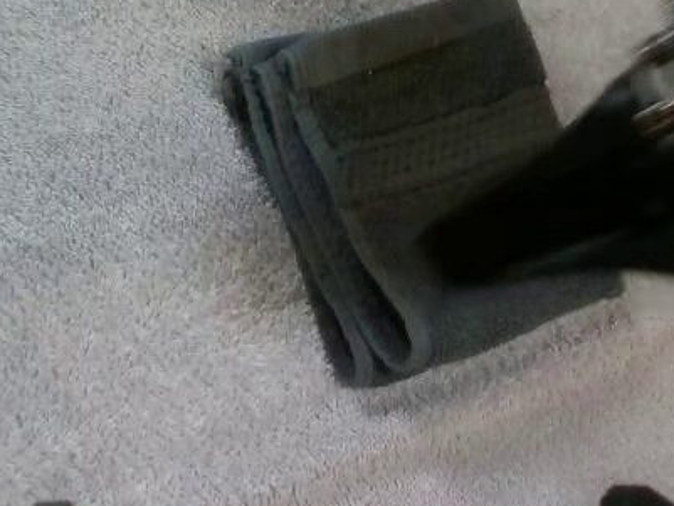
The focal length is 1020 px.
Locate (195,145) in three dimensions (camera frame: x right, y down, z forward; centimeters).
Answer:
(-5.2, -4.0, 37.8)

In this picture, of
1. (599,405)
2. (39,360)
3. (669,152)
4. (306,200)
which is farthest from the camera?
(599,405)

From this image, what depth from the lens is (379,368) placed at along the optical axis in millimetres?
374

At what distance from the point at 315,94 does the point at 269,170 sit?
34 millimetres

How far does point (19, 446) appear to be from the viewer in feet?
1.003

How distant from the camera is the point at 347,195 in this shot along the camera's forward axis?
387 mm

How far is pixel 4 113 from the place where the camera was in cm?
34.1

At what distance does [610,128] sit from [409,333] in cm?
12.2

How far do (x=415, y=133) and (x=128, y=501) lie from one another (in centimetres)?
18.2

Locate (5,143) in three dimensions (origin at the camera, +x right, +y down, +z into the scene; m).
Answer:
(-0.109, -0.036, 0.338)

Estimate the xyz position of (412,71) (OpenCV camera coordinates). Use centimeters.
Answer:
(3.0, -7.2, 41.2)

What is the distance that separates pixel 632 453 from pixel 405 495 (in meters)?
0.126

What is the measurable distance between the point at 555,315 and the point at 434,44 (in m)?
0.119

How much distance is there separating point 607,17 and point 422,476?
28.3cm

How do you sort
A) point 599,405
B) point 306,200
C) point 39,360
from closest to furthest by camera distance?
point 39,360, point 306,200, point 599,405

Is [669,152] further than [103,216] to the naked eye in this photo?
No

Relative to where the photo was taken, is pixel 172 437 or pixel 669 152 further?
pixel 172 437

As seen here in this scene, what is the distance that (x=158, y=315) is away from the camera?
0.346 metres

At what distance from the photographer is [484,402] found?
0.412 m

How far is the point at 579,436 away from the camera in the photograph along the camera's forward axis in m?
0.435

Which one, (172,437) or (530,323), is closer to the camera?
(172,437)

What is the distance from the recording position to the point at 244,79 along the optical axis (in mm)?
382

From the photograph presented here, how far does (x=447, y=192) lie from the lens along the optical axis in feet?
1.341
